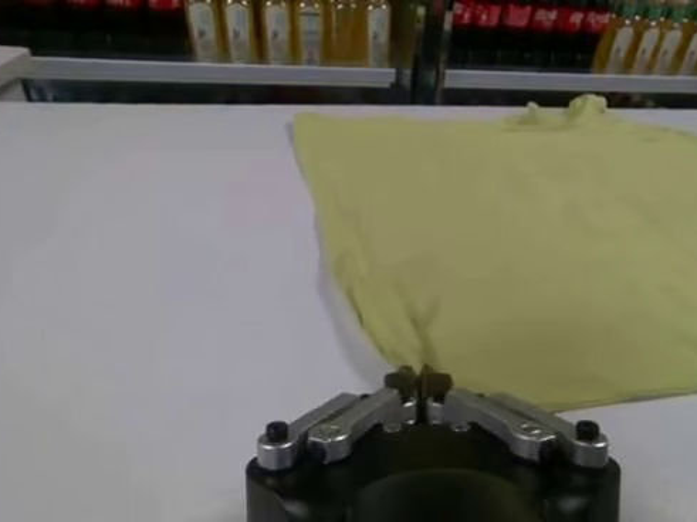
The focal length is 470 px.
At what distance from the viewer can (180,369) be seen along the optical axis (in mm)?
237

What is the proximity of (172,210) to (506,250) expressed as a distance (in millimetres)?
249

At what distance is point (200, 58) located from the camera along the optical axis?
98.6cm

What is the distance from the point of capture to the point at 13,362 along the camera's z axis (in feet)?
0.782

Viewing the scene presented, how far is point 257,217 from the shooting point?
35.9cm

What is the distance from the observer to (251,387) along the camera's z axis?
0.229 meters

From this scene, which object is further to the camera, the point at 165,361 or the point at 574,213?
the point at 574,213

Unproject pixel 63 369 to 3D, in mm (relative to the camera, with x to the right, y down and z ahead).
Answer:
(-137, 52, 236)

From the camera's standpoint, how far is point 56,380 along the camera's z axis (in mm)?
230

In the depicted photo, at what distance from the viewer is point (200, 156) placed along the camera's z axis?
442 millimetres

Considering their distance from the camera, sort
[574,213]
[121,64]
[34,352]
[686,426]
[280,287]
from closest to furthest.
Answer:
[686,426] → [34,352] → [280,287] → [574,213] → [121,64]

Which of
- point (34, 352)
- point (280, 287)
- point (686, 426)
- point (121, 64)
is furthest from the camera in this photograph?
point (121, 64)

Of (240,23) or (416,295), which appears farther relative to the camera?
(240,23)

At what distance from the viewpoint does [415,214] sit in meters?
0.367

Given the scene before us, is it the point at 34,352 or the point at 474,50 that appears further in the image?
the point at 474,50

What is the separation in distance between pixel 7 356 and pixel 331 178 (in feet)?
0.843

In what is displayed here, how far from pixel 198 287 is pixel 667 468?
0.866ft

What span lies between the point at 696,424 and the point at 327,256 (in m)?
0.231

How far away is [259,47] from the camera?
39.46 inches

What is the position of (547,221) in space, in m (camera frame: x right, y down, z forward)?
(0.160, -0.031, 0.366)

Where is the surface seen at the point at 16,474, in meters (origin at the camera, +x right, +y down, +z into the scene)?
(-0.130, 0.084, 0.192)

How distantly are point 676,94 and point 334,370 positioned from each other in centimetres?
155.5

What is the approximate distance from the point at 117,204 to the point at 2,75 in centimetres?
45.5
